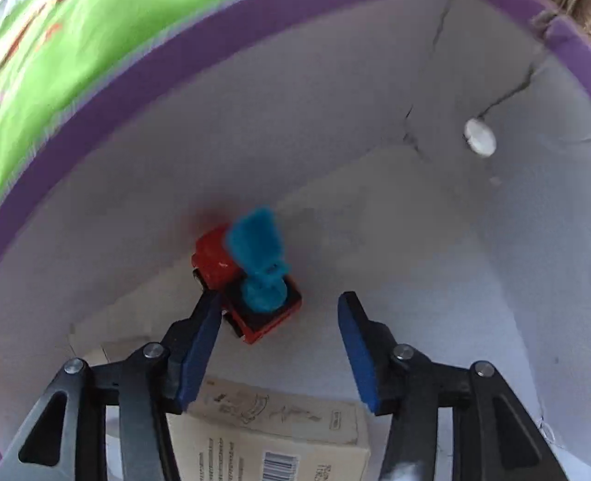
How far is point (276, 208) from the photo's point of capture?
153mm

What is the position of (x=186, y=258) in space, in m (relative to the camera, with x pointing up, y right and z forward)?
(-0.011, -0.062, 0.156)

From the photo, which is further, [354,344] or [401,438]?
[354,344]

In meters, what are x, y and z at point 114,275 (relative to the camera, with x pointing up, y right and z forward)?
(-0.020, -0.095, 0.127)

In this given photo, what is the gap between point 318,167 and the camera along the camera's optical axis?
139 mm

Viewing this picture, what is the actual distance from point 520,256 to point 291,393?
5.22 inches

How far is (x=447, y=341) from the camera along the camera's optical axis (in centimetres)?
13.3

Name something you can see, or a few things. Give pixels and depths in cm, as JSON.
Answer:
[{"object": "barcode", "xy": [273, 455], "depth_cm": 9.2}]

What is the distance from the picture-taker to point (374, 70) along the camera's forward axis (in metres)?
0.080

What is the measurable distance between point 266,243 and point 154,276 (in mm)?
88

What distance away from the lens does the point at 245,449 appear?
3.67 inches

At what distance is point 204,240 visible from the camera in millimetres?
122

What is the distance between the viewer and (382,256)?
0.145 metres

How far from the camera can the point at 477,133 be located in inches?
3.45

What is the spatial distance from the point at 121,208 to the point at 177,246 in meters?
0.055

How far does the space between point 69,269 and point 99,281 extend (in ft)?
0.092

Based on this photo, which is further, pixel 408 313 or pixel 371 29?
pixel 408 313

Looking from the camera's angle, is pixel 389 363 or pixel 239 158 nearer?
pixel 389 363
